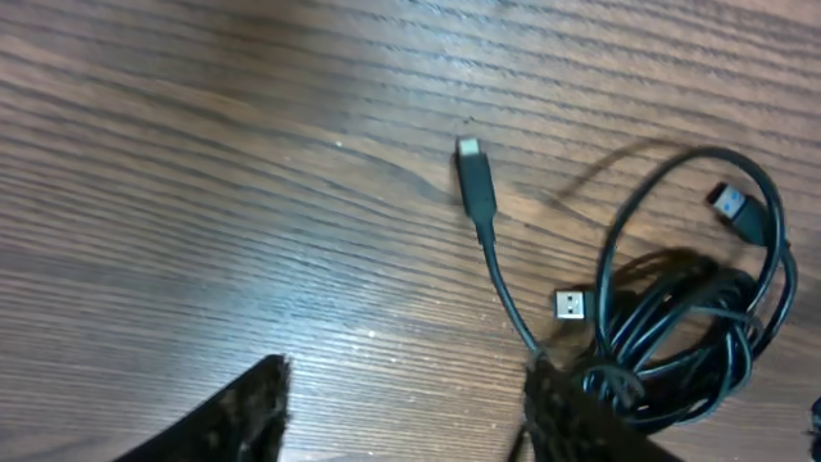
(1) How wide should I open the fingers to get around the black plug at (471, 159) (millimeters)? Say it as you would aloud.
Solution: twelve millimetres
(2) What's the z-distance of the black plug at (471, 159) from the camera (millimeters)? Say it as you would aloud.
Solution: one hundred sixty-two millimetres
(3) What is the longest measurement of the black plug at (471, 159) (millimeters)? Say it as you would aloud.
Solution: forty-five millimetres
